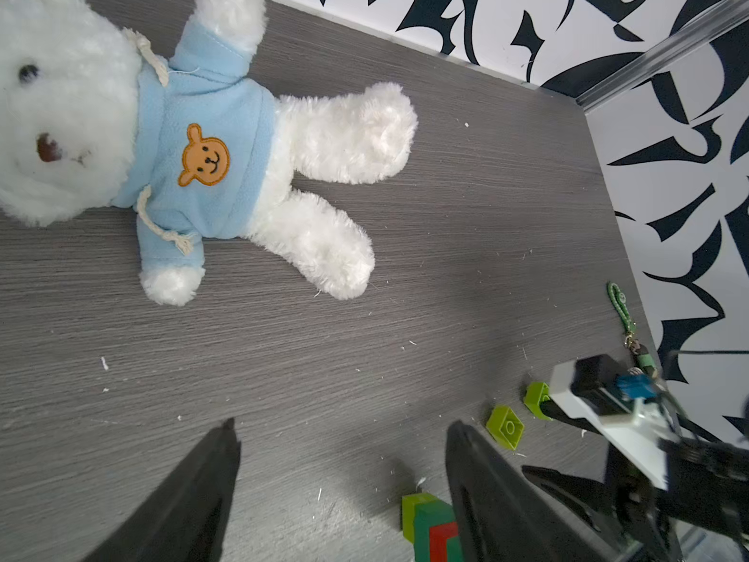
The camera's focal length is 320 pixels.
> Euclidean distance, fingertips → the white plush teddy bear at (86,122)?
About 204 millimeters.
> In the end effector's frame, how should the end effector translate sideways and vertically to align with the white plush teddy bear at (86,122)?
Left: 138 millimeters and up: 74 millimeters.
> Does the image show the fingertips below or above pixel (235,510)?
Above.
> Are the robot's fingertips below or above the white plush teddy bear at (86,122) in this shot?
Below.
